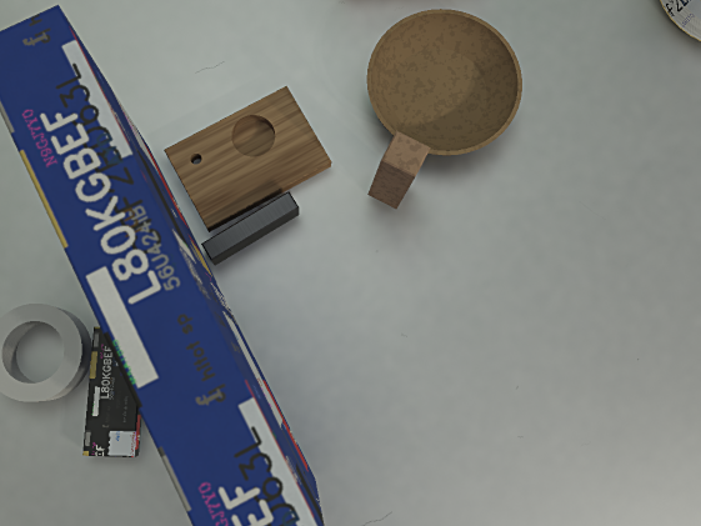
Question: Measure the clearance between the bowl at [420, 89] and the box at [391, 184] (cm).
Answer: 1.2 cm

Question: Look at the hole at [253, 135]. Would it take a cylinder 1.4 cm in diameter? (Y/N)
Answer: Y

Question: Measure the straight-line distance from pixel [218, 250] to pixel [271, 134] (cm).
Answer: 7.8 cm

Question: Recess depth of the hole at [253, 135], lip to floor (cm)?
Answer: 0.9 cm

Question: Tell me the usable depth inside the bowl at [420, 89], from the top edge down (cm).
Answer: 1.7 cm

